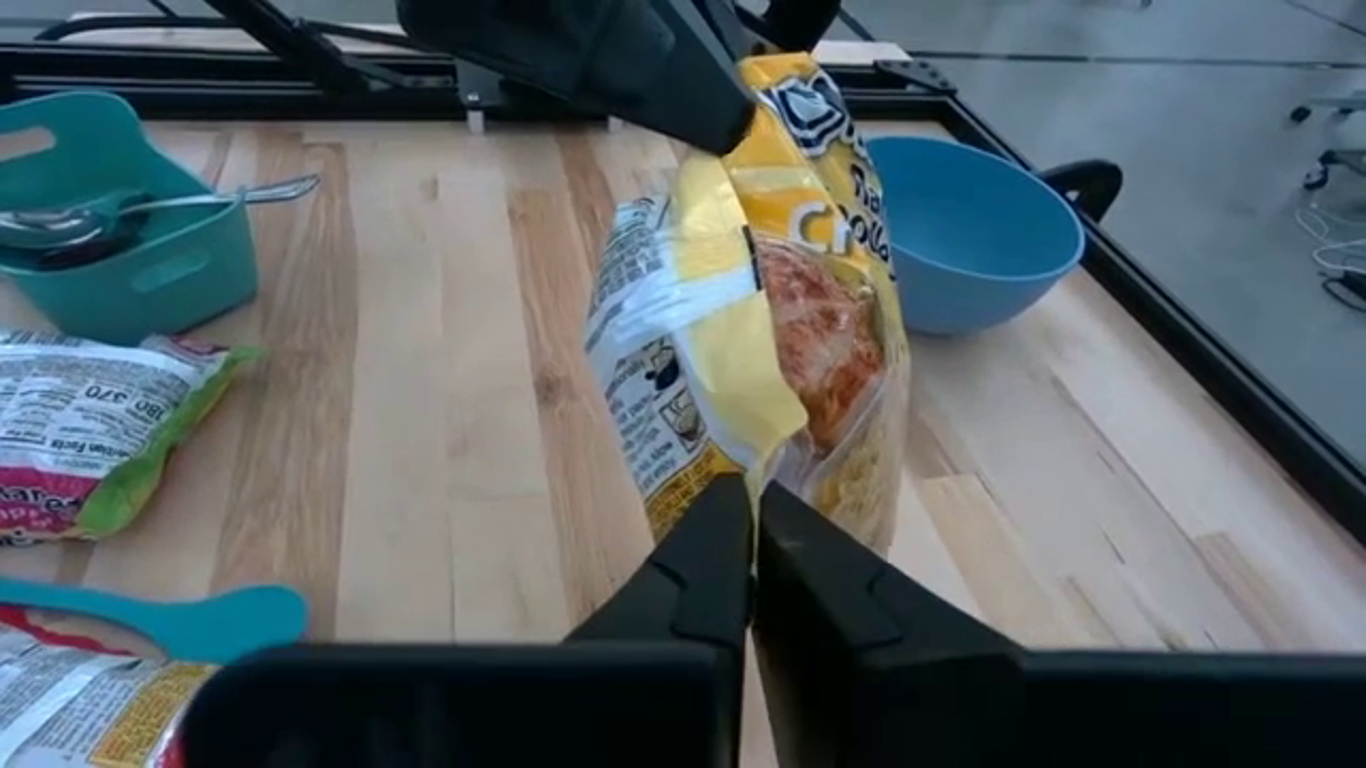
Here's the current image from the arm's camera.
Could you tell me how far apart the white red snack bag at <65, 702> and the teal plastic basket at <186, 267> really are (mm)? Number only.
205
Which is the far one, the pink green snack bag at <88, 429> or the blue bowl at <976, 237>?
blue bowl
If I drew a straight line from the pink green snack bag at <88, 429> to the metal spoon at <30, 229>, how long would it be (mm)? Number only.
180
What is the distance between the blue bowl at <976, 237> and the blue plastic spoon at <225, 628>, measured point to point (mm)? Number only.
454
